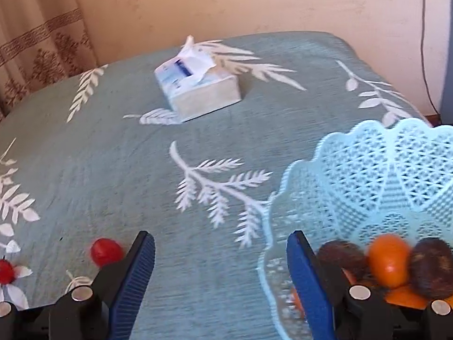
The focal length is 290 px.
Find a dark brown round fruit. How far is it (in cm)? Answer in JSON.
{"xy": [342, 254], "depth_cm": 16.7}
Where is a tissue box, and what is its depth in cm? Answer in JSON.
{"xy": [217, 91], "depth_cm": 37.4}
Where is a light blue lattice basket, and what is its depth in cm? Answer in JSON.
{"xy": [412, 180], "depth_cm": 21.1}
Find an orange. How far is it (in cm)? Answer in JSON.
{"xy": [389, 252], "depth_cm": 15.9}
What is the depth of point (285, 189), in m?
0.20
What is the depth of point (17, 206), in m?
0.33
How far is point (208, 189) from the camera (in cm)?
28.4
